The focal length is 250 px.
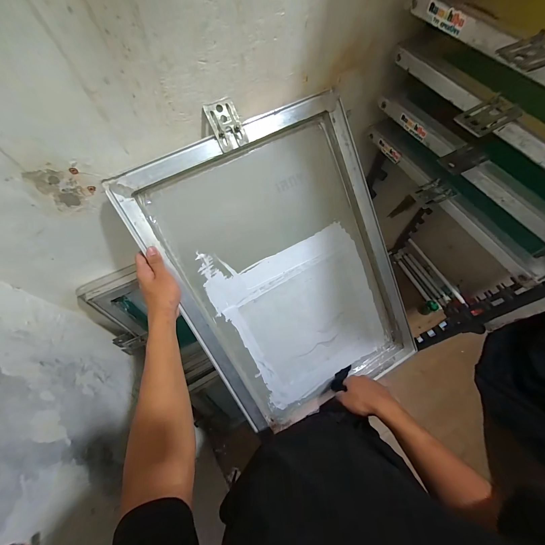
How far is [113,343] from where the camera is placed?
2.552ft

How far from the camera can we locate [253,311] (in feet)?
1.787

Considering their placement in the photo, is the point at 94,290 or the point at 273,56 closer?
the point at 273,56

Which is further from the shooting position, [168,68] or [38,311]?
[38,311]

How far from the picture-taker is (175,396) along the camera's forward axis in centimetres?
36.3

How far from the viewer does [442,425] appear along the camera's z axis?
1262 millimetres

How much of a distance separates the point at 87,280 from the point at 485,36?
0.869m

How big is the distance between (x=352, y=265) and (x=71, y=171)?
22.25 inches

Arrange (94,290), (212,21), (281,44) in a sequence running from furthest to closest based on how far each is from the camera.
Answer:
1. (94,290)
2. (281,44)
3. (212,21)

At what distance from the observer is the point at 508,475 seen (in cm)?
108.8

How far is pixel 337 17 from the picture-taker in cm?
42.8

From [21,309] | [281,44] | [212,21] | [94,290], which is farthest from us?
[94,290]

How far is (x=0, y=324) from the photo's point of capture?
1.535ft

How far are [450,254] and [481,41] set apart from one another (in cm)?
122.9

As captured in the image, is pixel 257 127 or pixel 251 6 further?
pixel 257 127

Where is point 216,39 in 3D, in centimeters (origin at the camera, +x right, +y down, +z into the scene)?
(-8.2, -34.0, 36.5)

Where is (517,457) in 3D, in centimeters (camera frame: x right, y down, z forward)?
(108.2, 81.5, 110.6)

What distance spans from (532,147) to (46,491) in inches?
35.10

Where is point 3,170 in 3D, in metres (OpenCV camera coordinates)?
(-0.396, -0.151, 0.369)

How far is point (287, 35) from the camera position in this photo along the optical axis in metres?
0.407

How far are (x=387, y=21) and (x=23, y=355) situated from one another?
93.3cm

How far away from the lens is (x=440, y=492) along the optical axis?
0.371 meters

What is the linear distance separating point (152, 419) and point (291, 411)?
0.385 m
